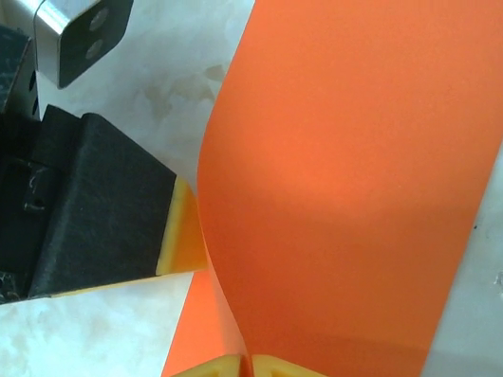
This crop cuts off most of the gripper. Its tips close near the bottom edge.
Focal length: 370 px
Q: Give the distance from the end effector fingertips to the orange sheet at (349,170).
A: 81 millimeters
